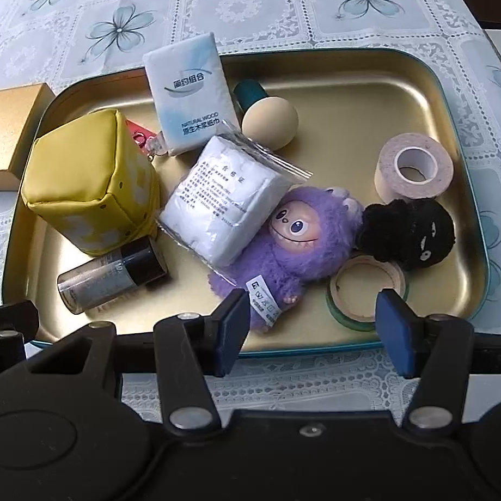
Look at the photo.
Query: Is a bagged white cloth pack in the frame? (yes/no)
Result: yes
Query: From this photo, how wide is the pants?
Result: I can't tell, because I don't see any pants.
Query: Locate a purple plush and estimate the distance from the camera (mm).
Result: (304, 241), 221 millimetres
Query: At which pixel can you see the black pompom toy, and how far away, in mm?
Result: (410, 233), 223 millimetres
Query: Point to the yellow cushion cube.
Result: (91, 187)
